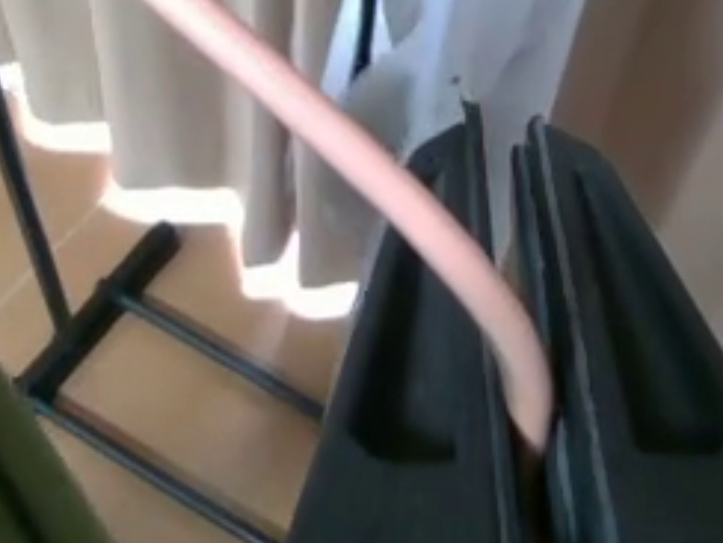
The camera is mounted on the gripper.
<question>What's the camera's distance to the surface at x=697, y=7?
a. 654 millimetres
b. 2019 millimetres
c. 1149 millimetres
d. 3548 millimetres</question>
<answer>a</answer>
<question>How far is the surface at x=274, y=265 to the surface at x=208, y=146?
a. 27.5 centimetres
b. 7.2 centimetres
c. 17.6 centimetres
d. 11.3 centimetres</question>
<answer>c</answer>
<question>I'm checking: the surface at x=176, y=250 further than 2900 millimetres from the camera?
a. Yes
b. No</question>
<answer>b</answer>
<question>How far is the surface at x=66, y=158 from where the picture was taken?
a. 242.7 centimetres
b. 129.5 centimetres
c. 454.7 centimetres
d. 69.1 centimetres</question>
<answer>b</answer>
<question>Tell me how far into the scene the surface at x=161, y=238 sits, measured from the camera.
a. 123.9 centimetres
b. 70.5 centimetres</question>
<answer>a</answer>
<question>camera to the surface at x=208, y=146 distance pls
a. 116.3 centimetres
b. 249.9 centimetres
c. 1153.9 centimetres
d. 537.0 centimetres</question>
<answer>a</answer>
